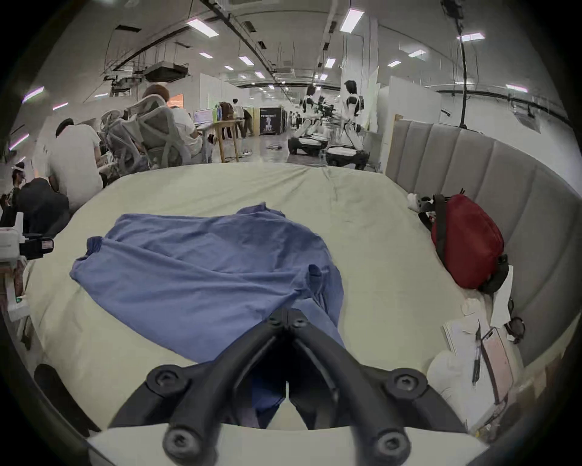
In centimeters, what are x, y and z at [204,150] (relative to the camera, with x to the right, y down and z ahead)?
(-69.2, -66.0, 117.1)

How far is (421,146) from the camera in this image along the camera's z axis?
20.24 inches

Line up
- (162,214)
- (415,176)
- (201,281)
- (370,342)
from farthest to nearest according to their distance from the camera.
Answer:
1. (415,176)
2. (162,214)
3. (201,281)
4. (370,342)

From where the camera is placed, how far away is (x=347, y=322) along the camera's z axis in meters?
0.223

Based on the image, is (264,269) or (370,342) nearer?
(370,342)

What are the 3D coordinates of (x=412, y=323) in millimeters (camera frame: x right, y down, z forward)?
(198, 146, 210)

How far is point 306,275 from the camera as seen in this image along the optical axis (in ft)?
0.873

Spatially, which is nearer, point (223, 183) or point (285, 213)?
point (285, 213)

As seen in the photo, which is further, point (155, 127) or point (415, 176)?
point (155, 127)

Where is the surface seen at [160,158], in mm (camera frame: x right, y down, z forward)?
(-905, -522, 903)

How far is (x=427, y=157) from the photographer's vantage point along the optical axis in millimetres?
485

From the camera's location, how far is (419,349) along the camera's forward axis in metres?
0.172

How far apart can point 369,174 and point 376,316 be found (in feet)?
2.511

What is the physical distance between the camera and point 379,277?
0.290m

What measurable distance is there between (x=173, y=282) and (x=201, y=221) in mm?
184

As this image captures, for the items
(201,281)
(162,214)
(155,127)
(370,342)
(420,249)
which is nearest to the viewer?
(370,342)

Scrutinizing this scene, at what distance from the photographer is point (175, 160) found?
38.33 inches

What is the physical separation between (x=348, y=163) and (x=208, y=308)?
238.5 cm

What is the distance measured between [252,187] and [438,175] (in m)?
0.678

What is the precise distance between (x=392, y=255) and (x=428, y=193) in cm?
39.8

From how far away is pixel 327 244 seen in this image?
0.363m

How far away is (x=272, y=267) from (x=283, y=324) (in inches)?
8.47

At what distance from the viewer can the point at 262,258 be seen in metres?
0.316
